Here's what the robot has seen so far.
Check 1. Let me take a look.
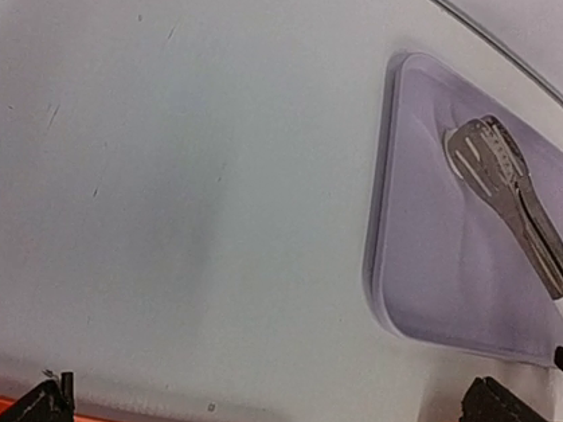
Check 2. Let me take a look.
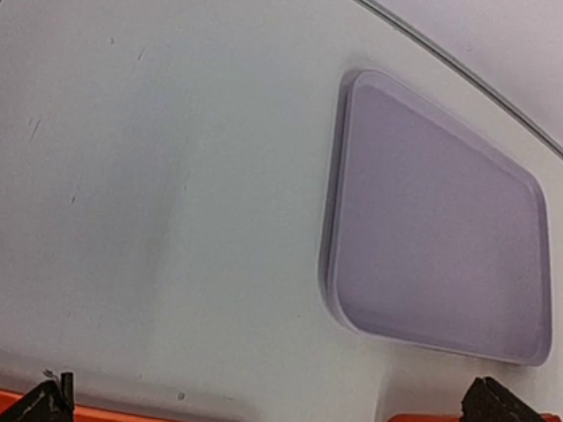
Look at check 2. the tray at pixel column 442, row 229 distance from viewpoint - 38 cm.
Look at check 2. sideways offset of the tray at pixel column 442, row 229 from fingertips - Right: 15 cm.
